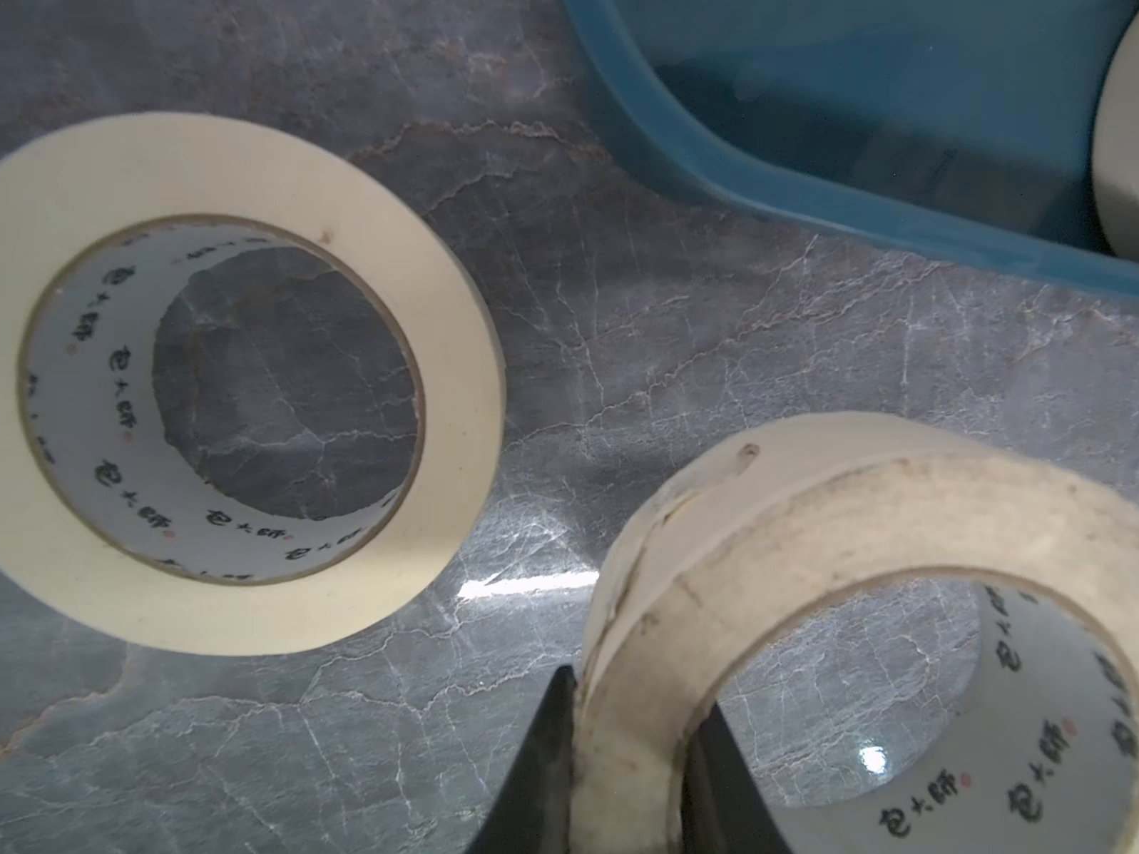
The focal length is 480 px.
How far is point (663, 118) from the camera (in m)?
0.09
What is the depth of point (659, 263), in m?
0.16
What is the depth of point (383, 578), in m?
0.12
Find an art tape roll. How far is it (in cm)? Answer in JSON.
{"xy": [71, 242], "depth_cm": 9.7}
